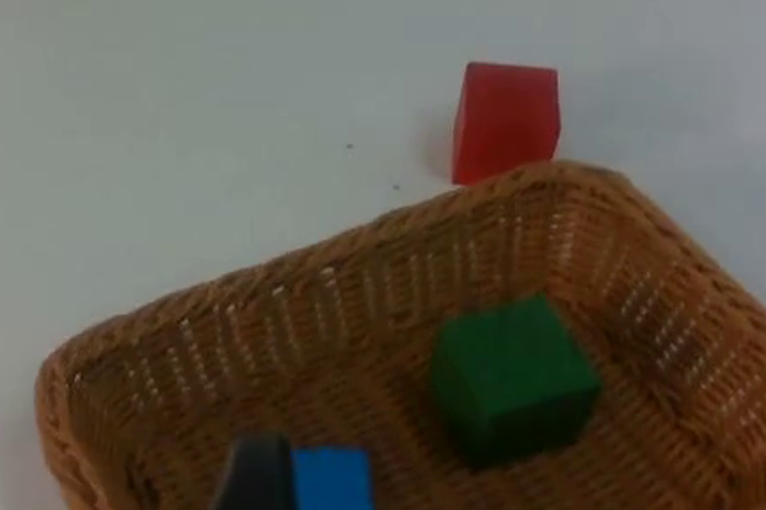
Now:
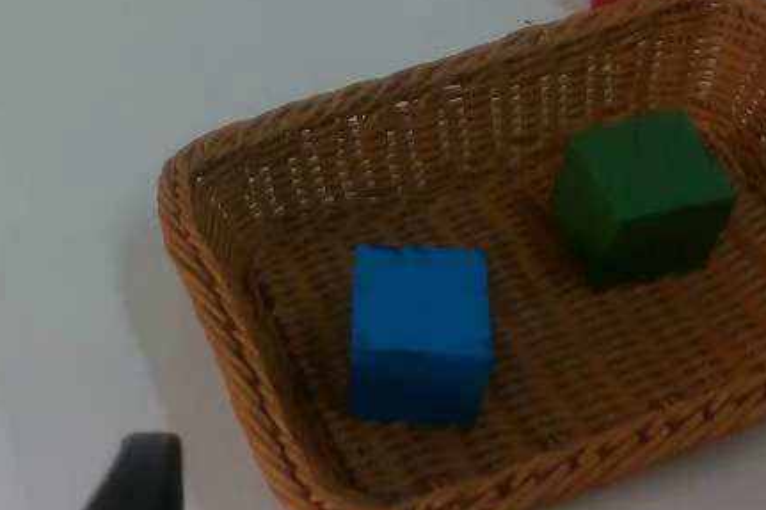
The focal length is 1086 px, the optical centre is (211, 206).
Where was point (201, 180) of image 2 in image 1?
[80, 379]
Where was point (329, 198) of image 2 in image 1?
[211, 384]
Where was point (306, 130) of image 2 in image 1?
[185, 321]
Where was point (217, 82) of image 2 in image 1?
[95, 257]
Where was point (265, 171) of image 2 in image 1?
[145, 363]
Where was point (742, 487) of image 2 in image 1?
out of view
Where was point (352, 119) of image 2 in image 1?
[230, 308]
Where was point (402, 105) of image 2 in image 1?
[279, 291]
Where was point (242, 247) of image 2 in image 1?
[125, 443]
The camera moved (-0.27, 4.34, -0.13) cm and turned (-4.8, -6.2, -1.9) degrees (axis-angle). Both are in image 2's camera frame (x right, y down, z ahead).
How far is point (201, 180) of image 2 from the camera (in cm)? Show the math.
In image 1: (80, 379)
Lens distortion: small
Without the rotation = (80, 379) rotated by (4.8, 6.2, 1.9) degrees = (195, 283)
Parallax in y = 283 - 180 = 103 px
Pixels from centre = 283 - 206 = 77 px
Depth = (focal length · move down - pixels from centre · move ahead) / parallax = (1086 · 4.34 - 77 · (-0.13)) / 103 = (4713.24 - (-10.01)) / 103 = 4723.25 / 103 = 45.9 cm
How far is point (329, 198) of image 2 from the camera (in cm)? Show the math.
In image 1: (211, 384)
Lens distortion: small
Without the rotation = (211, 384) rotated by (4.8, 6.2, 1.9) degrees = (324, 294)
Parallax in y = 294 - 198 = 96 px
Pixels from centre = 294 - 206 = 88 px
Depth = (focal length · move down - pixels from centre · move ahead) / parallax = (1086 · 4.34 - 88 · (-0.13)) / 96 = (4713.24 - (-11.44)) / 96 = 4724.68 / 96 = 49.2 cm
